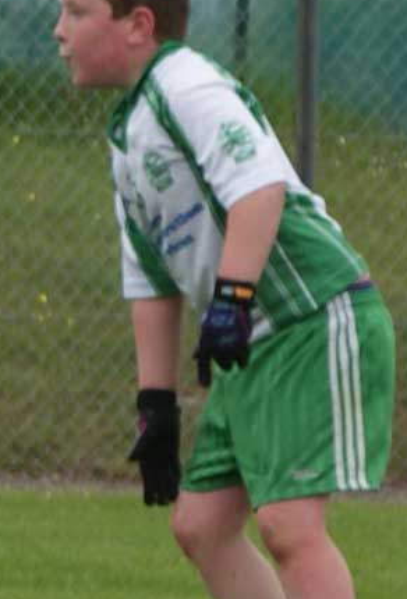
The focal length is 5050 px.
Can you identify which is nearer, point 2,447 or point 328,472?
point 328,472

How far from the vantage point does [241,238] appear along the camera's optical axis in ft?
34.2

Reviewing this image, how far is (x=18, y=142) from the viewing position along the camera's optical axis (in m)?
20.9

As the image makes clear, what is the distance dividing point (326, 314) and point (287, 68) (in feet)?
31.4

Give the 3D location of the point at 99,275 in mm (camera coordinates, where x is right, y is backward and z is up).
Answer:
(-440, -21424, 103)

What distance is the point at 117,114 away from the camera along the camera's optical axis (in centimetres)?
1101

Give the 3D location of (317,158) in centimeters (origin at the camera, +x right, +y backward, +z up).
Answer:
(47, -2071, 58)

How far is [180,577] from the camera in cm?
1583

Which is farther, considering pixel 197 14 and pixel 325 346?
pixel 197 14

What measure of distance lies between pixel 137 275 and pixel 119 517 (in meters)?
6.84

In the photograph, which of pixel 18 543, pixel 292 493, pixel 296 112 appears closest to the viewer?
pixel 292 493

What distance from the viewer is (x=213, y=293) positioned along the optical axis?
10.5m

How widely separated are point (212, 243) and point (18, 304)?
1076cm

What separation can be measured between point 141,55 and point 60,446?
9.55 metres

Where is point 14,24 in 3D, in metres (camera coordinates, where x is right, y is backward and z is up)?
(-0.76, -20.42, 1.11)

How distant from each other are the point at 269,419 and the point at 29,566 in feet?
17.2

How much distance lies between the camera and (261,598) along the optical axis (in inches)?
446

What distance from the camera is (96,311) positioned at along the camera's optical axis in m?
21.2

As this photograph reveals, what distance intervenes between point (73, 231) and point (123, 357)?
2.08ft

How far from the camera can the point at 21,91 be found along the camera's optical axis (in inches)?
806

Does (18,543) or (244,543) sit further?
(18,543)

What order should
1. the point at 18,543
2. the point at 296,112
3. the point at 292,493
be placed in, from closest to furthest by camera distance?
the point at 292,493
the point at 18,543
the point at 296,112

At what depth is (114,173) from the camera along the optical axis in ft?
36.5
